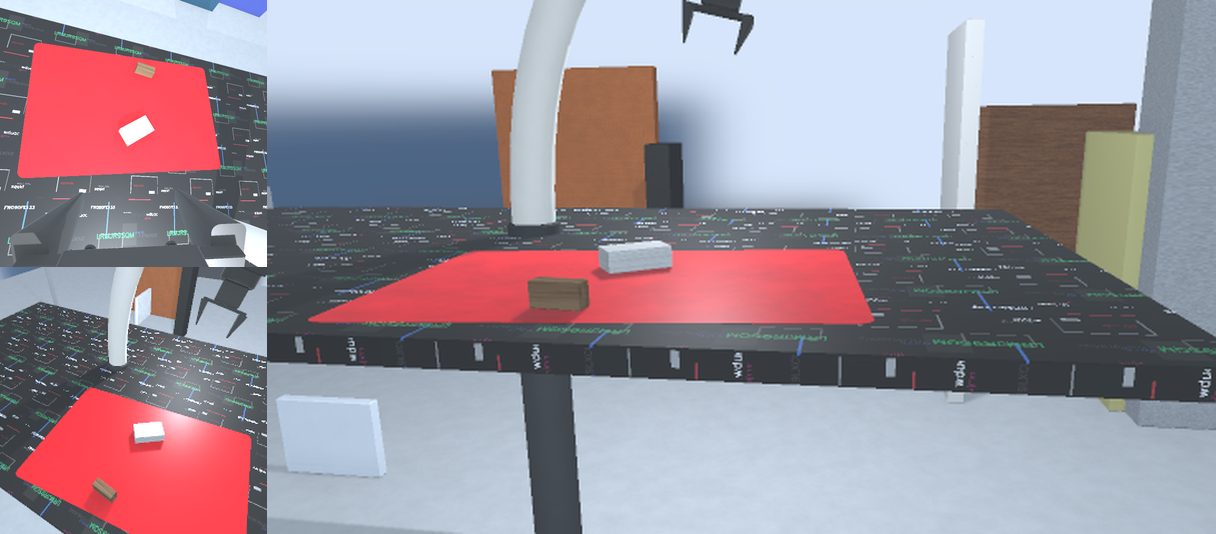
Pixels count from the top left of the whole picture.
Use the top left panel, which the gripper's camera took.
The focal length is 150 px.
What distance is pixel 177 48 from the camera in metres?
1.658

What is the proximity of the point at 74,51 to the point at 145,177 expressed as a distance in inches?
17.00

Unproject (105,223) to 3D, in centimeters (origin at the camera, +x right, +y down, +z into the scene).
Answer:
(-6.8, 22.2, 37.9)

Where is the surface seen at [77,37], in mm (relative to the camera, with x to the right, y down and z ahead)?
(-175, -302, 484)

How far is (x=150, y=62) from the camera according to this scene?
0.532 meters

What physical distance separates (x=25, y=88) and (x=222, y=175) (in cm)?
63.4

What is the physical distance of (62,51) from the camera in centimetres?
45.9

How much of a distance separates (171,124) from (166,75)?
0.177 m

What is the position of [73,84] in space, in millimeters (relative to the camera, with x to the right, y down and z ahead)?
(-172, -142, 443)

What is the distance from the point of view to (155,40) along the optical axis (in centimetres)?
160.4

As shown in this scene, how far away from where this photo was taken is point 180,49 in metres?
1.668

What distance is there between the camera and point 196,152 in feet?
1.623

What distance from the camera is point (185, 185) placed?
1.504 feet

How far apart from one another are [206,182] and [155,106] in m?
0.285

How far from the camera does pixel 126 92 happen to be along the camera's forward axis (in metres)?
0.481

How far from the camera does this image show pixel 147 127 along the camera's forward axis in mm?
439
